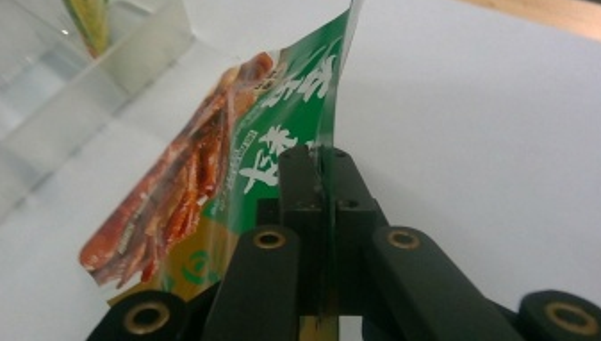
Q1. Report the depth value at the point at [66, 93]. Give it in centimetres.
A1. 23.6 centimetres

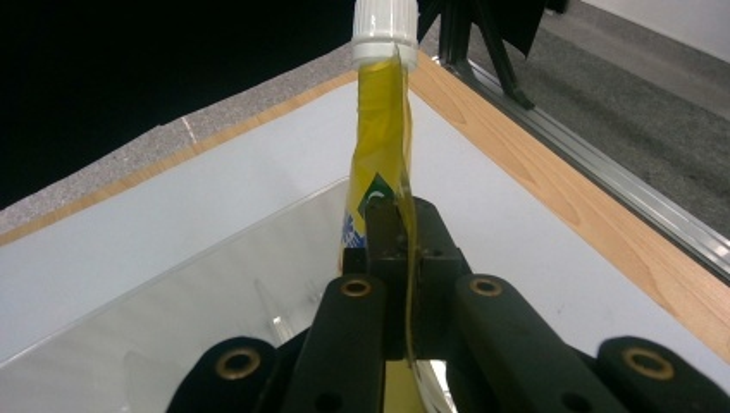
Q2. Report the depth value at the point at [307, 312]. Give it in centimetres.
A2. 26.2 centimetres

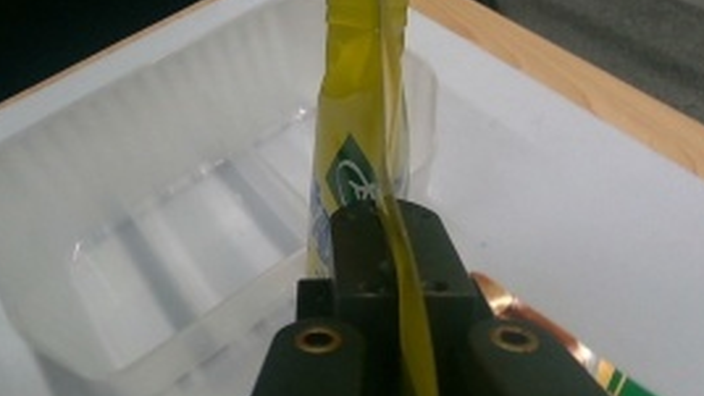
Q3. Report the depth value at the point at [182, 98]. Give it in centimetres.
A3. 35.6 centimetres

